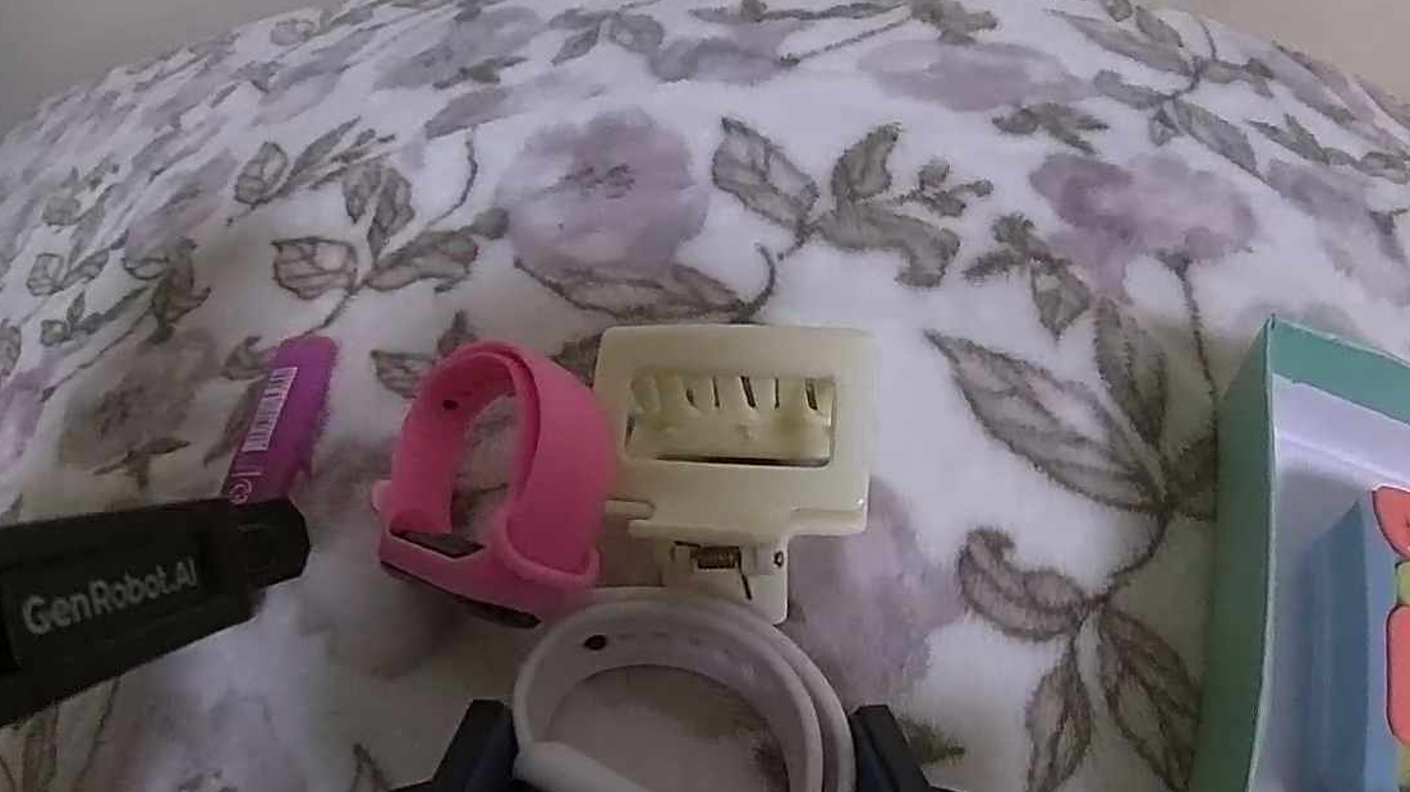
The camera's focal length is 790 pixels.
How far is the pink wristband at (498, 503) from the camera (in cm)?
13.6
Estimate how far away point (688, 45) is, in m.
0.252
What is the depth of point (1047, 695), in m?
0.128
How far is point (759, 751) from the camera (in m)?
0.132
